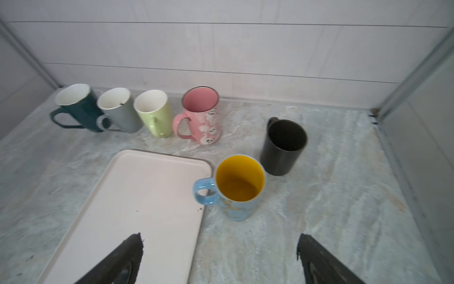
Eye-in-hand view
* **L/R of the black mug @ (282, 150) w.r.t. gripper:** right
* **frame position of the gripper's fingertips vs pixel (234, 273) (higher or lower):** higher
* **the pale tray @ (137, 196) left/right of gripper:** left
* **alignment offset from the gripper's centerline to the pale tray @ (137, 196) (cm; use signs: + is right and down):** (-18.7, 16.4)
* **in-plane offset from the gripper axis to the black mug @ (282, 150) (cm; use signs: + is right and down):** (12.7, 4.6)
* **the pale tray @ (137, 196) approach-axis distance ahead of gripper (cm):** 23.1
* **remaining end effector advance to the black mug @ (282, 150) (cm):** 21.4
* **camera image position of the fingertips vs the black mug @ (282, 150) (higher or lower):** lower
